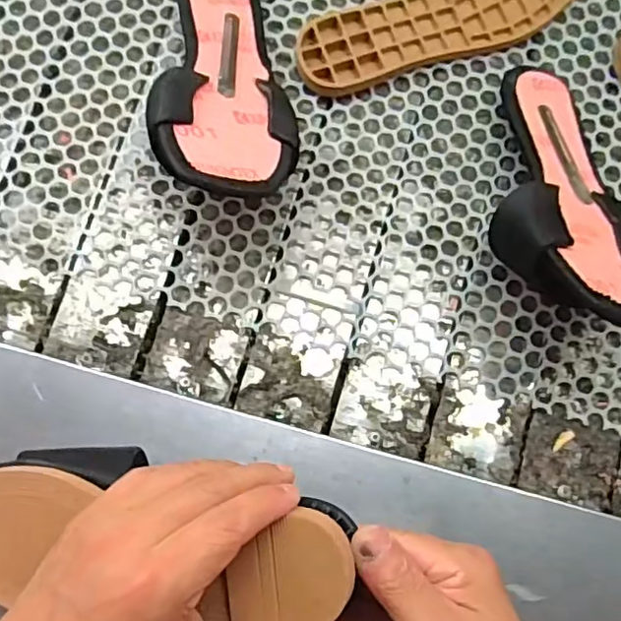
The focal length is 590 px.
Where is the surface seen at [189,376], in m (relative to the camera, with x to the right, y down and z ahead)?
(-0.081, 0.048, 0.393)

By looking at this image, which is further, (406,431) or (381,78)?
(381,78)

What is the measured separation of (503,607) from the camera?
0.779ft

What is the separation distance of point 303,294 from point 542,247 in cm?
15.7

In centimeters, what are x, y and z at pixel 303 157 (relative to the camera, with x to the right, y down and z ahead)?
(-0.4, -10.3, 45.3)

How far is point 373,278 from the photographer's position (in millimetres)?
422

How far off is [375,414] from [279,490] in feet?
0.501

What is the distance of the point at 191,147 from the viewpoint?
35.7 cm

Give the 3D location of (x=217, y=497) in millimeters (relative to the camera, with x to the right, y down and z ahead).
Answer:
(-39, 79, 235)

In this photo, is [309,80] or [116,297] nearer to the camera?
[116,297]

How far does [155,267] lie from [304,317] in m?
0.108

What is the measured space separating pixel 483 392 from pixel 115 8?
385 millimetres

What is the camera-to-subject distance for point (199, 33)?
0.441m

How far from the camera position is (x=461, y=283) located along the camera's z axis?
0.421m

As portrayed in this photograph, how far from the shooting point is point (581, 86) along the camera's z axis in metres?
0.480

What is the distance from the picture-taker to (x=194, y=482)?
0.243 m

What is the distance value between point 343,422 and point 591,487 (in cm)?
17.3

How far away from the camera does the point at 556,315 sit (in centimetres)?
41.7

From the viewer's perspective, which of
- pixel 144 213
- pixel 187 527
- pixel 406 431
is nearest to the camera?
pixel 187 527

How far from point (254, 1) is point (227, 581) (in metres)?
0.410

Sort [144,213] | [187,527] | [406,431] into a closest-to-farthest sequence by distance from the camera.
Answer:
[187,527]
[406,431]
[144,213]

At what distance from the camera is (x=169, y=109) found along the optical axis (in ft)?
1.225

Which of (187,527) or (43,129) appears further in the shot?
(43,129)
